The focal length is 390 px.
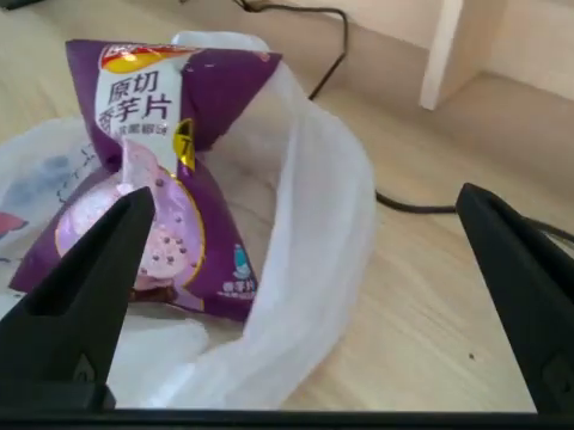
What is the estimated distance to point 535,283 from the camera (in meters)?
0.086

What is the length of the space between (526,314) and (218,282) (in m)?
0.188

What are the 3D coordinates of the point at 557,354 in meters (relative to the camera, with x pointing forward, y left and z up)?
(0.078, -0.054, -0.028)

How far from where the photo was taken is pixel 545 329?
0.269 ft

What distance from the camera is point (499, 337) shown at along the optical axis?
0.253 m

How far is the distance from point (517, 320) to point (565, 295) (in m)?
0.014

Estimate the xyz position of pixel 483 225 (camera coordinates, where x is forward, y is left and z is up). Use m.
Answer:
(0.108, -0.054, -0.003)

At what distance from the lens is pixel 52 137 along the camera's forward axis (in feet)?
1.007

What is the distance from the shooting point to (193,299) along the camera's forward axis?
0.822 feet

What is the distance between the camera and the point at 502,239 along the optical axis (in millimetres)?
99

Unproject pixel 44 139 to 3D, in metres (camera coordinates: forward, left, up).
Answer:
(0.305, 0.193, 0.060)

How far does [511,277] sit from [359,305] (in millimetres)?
176

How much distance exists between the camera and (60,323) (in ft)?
0.235

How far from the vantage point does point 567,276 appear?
0.282ft

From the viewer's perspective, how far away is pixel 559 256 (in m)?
0.089

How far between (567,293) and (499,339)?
19.4cm

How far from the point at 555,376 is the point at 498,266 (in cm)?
2.9
